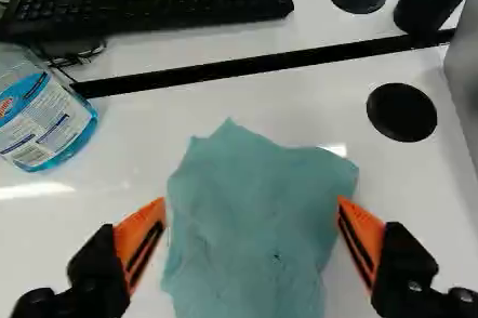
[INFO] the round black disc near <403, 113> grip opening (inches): 4
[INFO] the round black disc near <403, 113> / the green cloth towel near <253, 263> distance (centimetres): 27
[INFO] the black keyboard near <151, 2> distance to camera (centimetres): 39
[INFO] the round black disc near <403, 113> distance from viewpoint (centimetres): 34
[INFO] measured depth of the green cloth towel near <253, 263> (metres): 0.23
